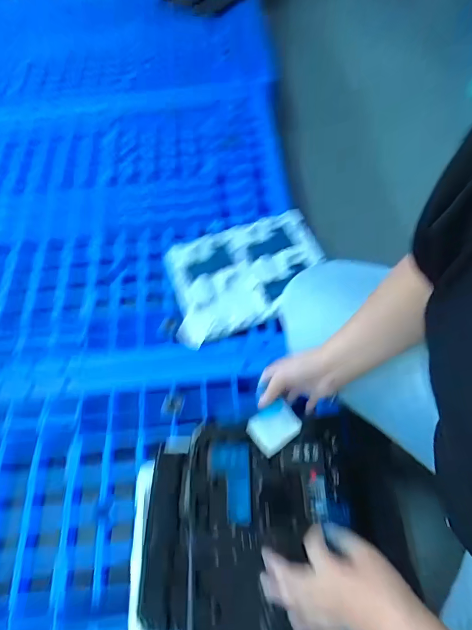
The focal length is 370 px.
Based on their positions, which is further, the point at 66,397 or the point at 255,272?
the point at 255,272

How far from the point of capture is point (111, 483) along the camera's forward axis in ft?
1.820

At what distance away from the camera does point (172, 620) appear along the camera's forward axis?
44.5cm

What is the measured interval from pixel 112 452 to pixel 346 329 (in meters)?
0.399

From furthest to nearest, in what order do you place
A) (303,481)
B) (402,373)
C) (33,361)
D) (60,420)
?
1. (33,361)
2. (60,420)
3. (303,481)
4. (402,373)

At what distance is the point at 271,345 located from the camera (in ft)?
2.111

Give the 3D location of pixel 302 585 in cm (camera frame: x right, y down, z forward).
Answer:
(7.0, 28.6, 39.3)

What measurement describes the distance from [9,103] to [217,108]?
635mm

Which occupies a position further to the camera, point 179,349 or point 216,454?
point 179,349

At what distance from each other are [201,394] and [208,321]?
0.131m

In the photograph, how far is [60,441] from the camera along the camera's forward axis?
58.4 centimetres

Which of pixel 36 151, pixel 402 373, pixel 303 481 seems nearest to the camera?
pixel 402 373

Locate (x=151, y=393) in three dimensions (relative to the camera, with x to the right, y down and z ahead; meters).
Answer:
(-0.140, 0.130, 0.615)

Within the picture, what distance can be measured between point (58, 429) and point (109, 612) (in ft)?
0.861

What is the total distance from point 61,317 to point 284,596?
0.576 m

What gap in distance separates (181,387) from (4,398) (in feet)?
1.022

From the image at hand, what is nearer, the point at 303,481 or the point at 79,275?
the point at 303,481

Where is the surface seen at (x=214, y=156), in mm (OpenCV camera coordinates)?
(-53, -390, 910)

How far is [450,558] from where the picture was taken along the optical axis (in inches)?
21.27

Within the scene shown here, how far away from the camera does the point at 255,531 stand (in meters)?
0.467

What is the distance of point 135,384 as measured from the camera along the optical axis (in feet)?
2.065

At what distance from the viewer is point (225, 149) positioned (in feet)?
2.984

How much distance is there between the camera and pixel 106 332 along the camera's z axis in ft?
2.238
